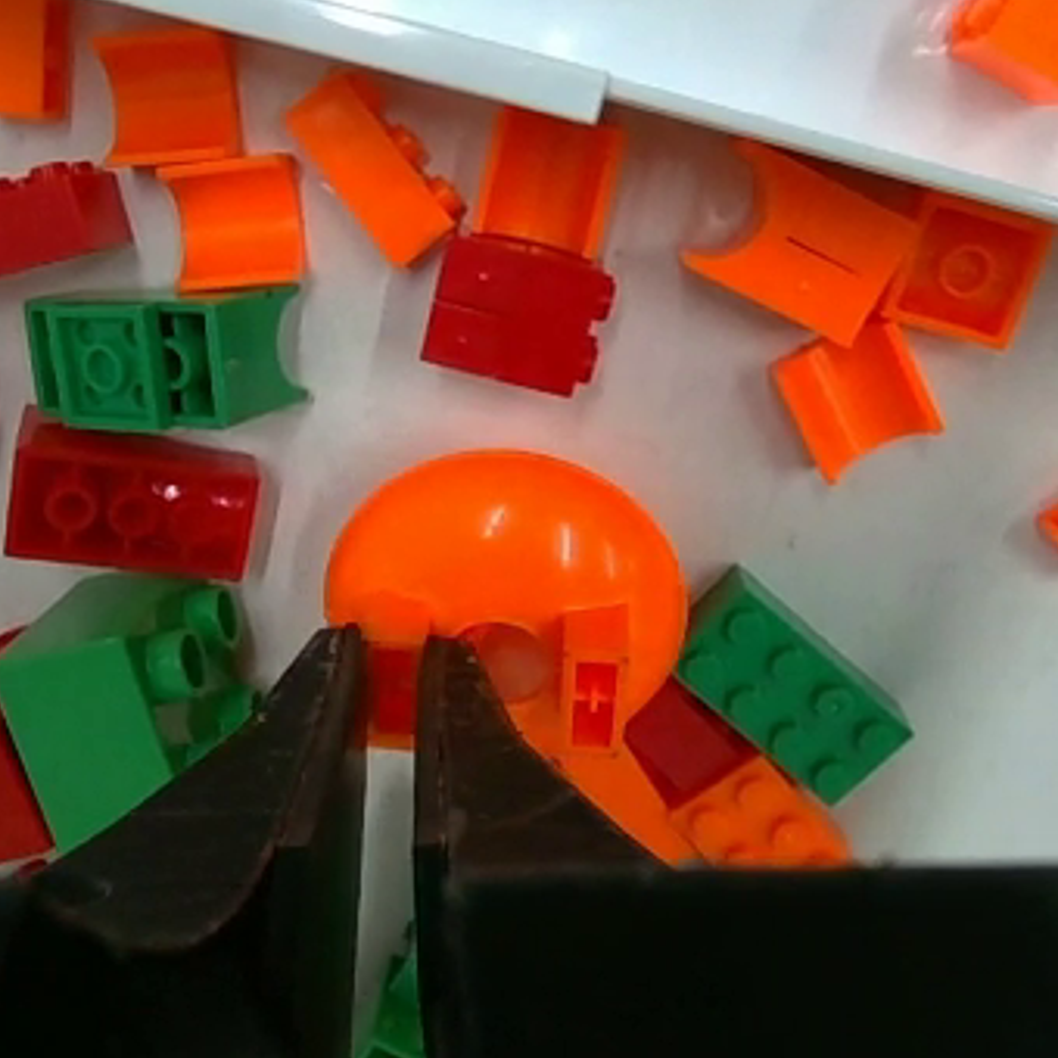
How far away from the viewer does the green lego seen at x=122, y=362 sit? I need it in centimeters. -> 15.0 cm.
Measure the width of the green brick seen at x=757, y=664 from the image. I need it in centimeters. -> 1.7 cm.
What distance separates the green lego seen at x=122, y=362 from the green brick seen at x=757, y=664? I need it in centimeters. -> 9.1 cm.
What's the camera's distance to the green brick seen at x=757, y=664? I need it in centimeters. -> 16.2 cm.
